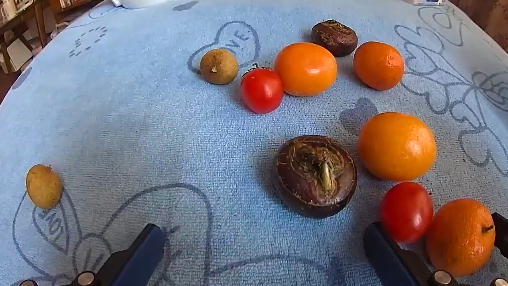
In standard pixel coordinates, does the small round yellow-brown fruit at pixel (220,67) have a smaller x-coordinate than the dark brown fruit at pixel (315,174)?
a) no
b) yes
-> b
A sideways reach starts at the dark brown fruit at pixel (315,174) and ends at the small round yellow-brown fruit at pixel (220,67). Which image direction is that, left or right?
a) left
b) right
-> a
